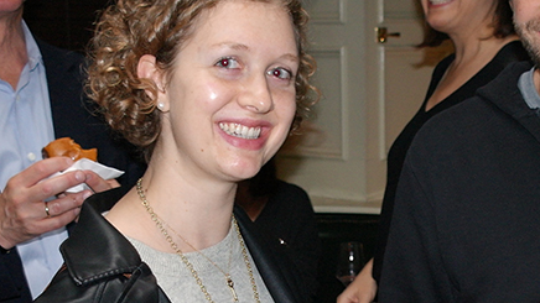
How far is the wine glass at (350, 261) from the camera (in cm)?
334.6
